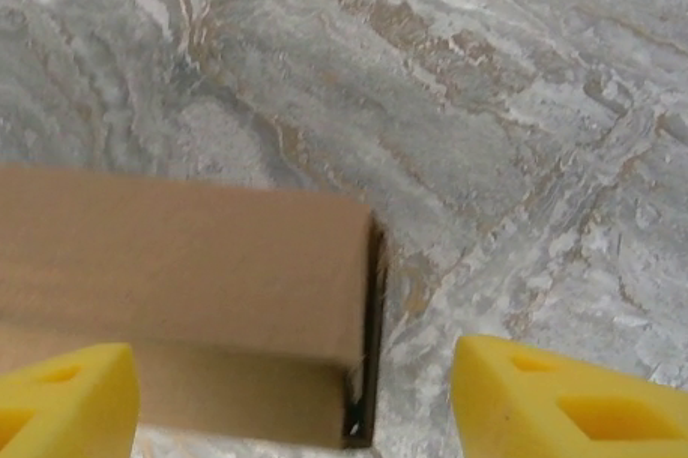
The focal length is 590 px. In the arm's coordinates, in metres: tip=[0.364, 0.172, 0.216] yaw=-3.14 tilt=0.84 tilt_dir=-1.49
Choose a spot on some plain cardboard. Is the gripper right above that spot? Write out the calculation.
Plain cardboard: pixel (250, 308)
Where the gripper would land: (303, 370)
Error right in the image ≈ -0.011 m
Error up in the image ≈ 0.013 m
Image right, in the arm's axes = (cos(yaw), sin(yaw)) = (cos(-3.14), sin(-3.14)) = (-1.000, -0.002)
Image up, in the arm's axes = (-sin(yaw), cos(yaw)) = (0.002, -1.000)
Move = error right · image right + error up · image up = -0.011 · (-1.000, -0.002) + 0.013 · (0.002, -1.000) = (0.011, -0.013) m
New position = tip + move = (0.364, 0.172) + (0.011, -0.013) = (0.375, 0.159) m
Distance to move = √(0.011² + (-0.013)²) = 0.017 m
Lined up (within 0.02 m)? 0.017 < 0.02, so yes
